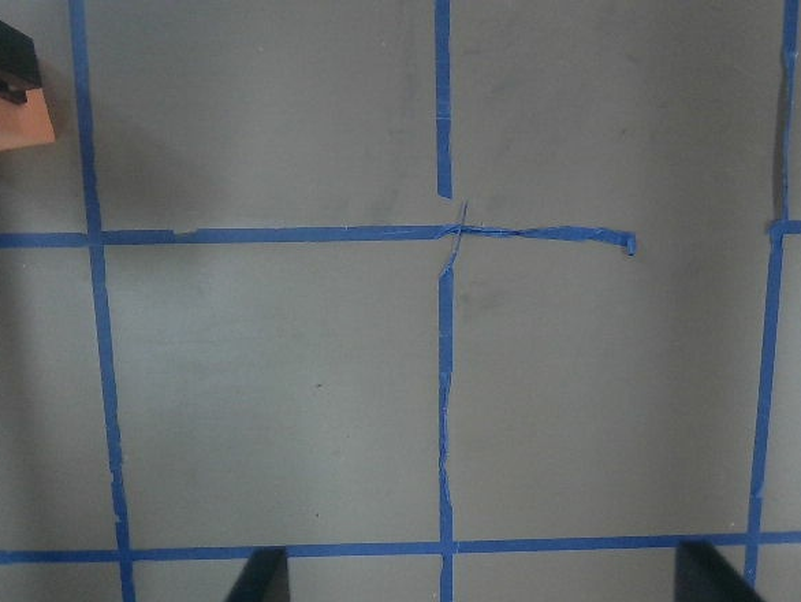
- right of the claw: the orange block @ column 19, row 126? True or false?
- false
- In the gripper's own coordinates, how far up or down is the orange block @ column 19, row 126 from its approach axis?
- up 0.162 m
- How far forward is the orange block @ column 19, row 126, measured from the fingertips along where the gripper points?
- 0.257 m
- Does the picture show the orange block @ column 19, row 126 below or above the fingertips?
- above
